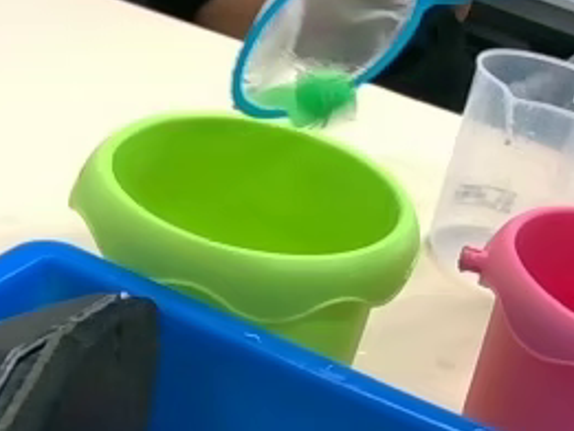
Q1. Depth difference? the spot at [469, 199] vs. the spot at [337, 295].
A1. ~0.202m

Q2. So how far is the spot at [337, 295] from the spot at [469, 199]?
A2. ~0.223m

Q3. Given 0.04m, is the spot at [122, 306] nearer the camera than that?
A3. No

Q4. Which of the spot at [528, 223] and the spot at [546, 133] is at the front, depth-wise?
A4. The spot at [528, 223]

